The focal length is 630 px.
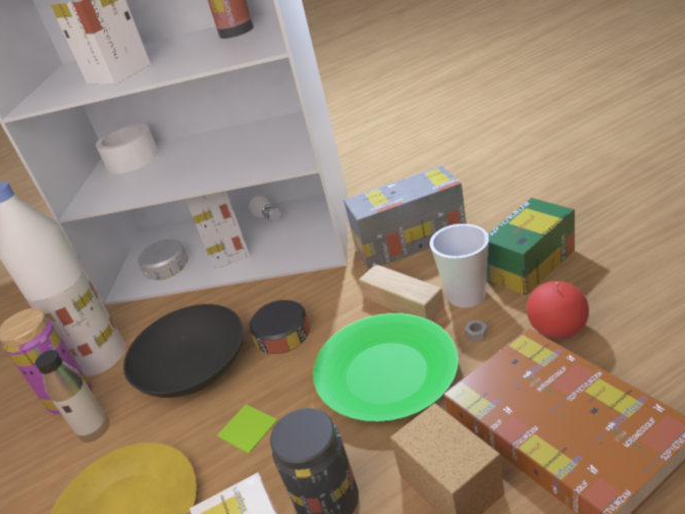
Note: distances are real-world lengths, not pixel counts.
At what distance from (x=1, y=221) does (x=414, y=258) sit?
23.53 inches

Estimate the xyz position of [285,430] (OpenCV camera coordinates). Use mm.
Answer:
(-57, 174, 626)

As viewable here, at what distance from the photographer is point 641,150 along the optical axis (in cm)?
111.4

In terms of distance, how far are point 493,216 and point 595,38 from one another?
0.774 metres

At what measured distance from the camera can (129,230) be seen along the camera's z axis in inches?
48.00

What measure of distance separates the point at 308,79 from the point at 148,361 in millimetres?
481

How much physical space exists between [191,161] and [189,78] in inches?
8.94

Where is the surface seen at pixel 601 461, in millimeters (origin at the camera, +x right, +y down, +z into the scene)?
(250, 198, 624)

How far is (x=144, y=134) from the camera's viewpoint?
1067 mm

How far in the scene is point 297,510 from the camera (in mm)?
656

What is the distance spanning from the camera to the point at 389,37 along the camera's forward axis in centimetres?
191.6

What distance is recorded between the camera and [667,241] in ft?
2.994

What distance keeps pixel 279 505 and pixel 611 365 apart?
0.416 m

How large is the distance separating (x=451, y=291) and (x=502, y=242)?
0.095m

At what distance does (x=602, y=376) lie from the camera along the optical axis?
0.705 meters

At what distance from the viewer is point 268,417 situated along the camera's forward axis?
2.609ft

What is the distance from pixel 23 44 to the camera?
0.962m

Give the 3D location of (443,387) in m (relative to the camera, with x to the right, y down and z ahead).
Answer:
(0.120, 0.154, 0.755)
